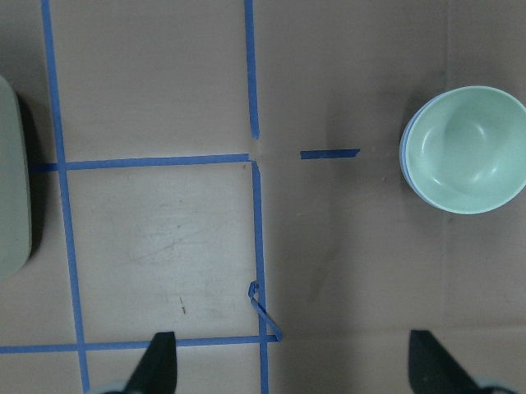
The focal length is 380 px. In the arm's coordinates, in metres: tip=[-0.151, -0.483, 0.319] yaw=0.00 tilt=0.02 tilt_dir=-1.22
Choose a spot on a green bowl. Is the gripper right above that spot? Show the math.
Green bowl: at (467, 148)
Where the gripper would land: (273, 212)
Offset right in the image ≈ 0.236 m
Offset up in the image ≈ 0.077 m
Image right, in the arm's axes = (cos(yaw), sin(yaw)) = (cos(0.00), sin(0.00)) = (1.000, 0.000)
Image up, in the arm's axes = (-sin(yaw), cos(yaw)) = (0.000, 1.000)
Move = offset right × image right + offset up × image up = 0.236 × (1.000, 0.000) + 0.077 × (0.000, 1.000) = (0.236, 0.077) m
New position = tip + move = (-0.151, -0.483) + (0.236, 0.077) = (0.085, -0.406) m
Distance to move = √(0.236² + 0.077²) = 0.248 m
Lined up (within 0.02 m)? 0.248 ≥ 0.02, so no
